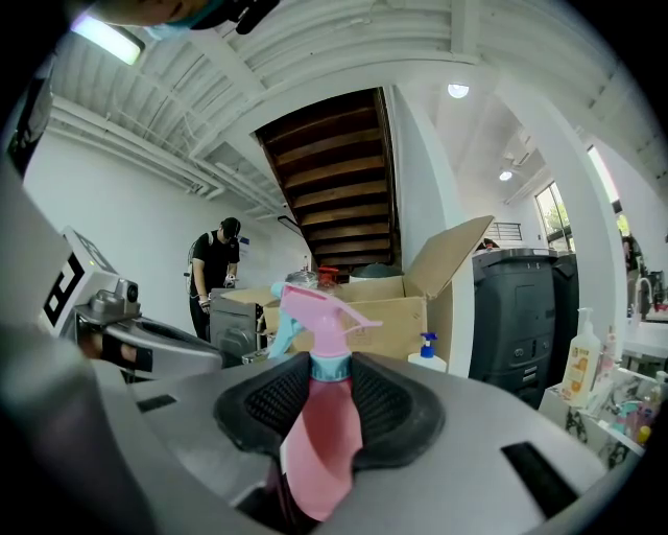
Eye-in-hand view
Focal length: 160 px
(1) Need depth of pixel (325, 238) from the camera.
Solution: 2.17 m or so.
(2) Pixel (255, 243) and pixel (338, 241): distance?
Solution: Roughly 1.66 m.
(3) how far away is pixel (267, 241) from the camera in this shot
Solution: About 3.07 m from the camera.
(4) Judging from the image, how far is pixel (279, 158) from pixel (325, 238)?
Solution: They're about 1.16 m apart.
(5) depth of pixel (255, 243)
Solution: Around 2.80 m.
(6) Of the two, pixel (321, 165) and pixel (383, 156), which one is farther back?
Solution: Pixel (321, 165) is more distant.
(7) Check which of pixel (338, 241) and pixel (279, 158) is farther from the camera.
Solution: I think pixel (338, 241).
